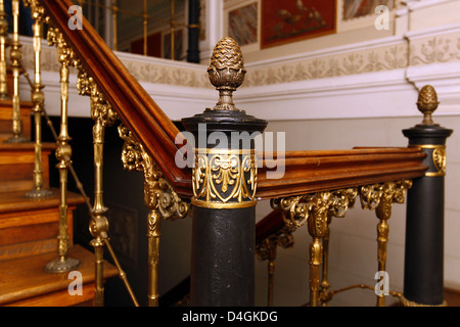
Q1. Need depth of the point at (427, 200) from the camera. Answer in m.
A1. 2.224 metres

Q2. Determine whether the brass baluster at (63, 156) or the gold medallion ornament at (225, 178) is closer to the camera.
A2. the gold medallion ornament

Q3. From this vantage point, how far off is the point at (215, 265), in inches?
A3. 55.2 inches

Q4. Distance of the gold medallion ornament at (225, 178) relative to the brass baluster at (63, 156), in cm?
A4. 91.7 centimetres

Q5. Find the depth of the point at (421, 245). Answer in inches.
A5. 88.8 inches

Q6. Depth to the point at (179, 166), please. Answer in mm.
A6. 1491 millimetres

